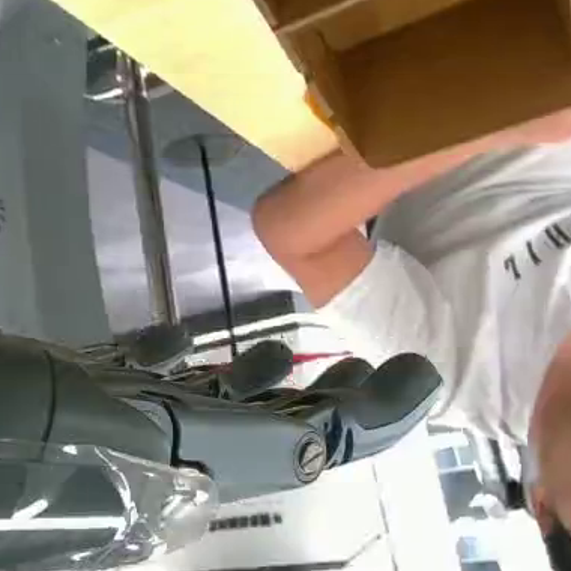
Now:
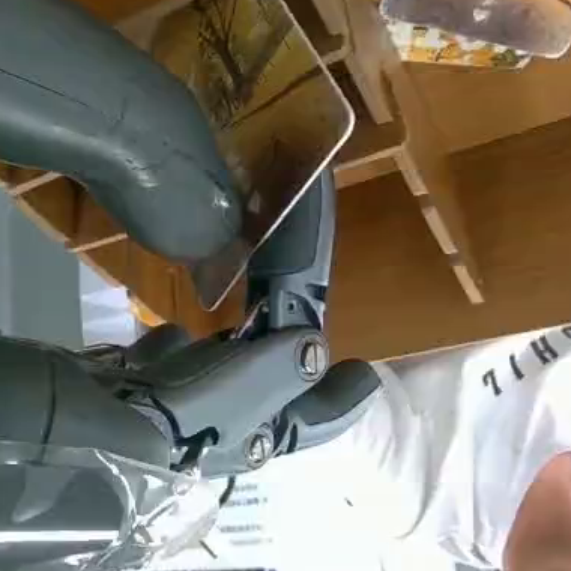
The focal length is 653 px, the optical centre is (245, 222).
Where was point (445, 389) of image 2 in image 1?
[472, 274]
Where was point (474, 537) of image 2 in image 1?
[502, 411]
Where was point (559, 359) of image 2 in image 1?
out of view
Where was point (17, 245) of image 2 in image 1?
[32, 186]
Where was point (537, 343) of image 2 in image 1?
[550, 229]
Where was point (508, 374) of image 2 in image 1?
[526, 261]
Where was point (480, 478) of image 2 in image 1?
[505, 355]
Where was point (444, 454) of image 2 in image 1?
[473, 333]
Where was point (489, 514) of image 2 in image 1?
[514, 389]
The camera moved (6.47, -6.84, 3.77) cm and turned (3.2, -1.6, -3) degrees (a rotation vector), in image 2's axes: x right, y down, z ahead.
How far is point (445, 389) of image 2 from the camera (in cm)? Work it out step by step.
Match in image 1: (472, 274)
Lens distortion: small
Without the rotation = (472, 274) rotated by (-3.2, 1.6, 3) degrees = (490, 324)
Disparity in y = 324 − 389 = -65 px
Pixels from centre = 324 − 222 = 102 px
Depth = (focal length × move down − pixels from centre × move ahead) ÷ disparity = (653 × (-6.84) − 102 × 3.77) ÷ (-65) = (-4466.52 − 384.54) ÷ (-65) = -4851.06 ÷ (-65) = 74.6 cm
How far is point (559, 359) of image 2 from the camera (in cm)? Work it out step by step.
Match in image 1: out of view, so can't triangulate
Depth ≈ 78.1 cm
